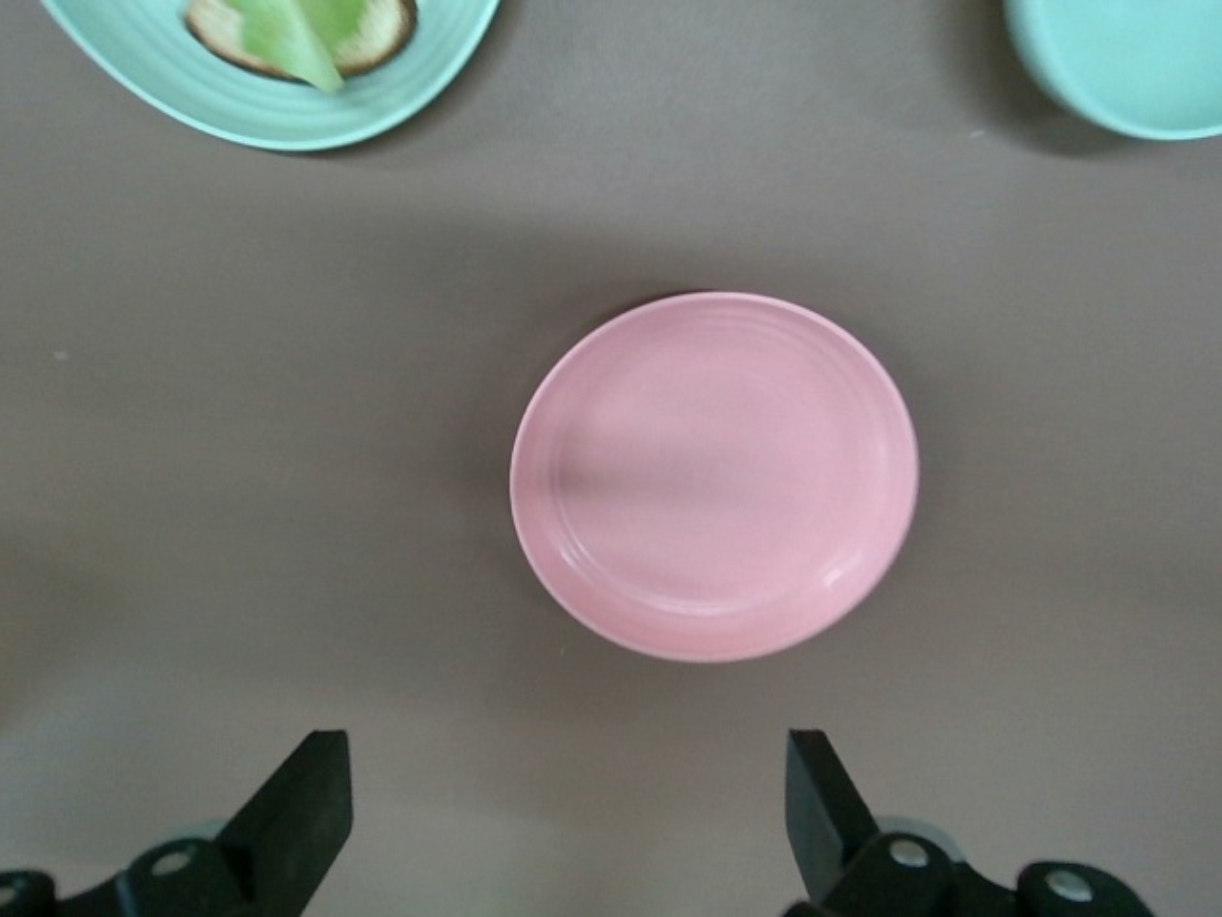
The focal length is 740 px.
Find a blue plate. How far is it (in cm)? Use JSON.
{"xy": [142, 42], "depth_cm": 30.1}
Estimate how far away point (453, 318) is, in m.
0.357
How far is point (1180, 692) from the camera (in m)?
0.434
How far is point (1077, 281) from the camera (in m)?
0.344
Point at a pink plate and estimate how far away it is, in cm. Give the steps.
Location: (715, 472)
Edges: (512, 476), (917, 476)
Apparent size = 917 - 512 = 405 px
Real size ≈ 19.7 cm
Depth = focal length · real size / apparent size = 740 · 19.7 / 405 = 36.0 cm
